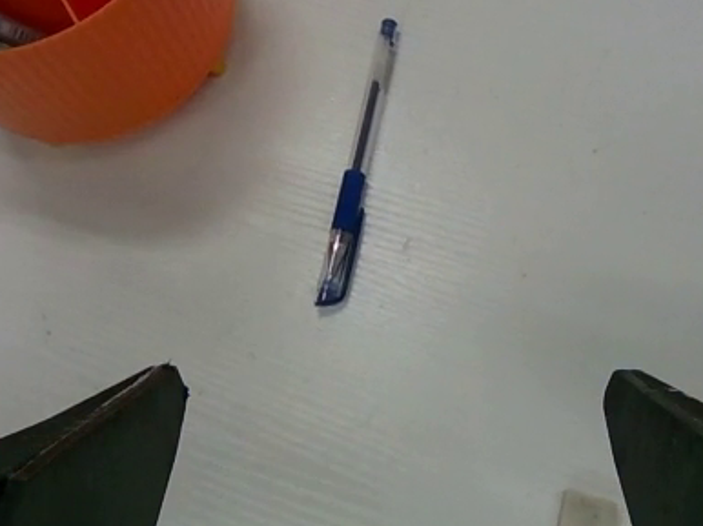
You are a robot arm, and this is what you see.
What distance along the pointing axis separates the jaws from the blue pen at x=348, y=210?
About 15.6 cm along the axis.
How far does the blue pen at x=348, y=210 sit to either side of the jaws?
Something like 1.9 cm left.
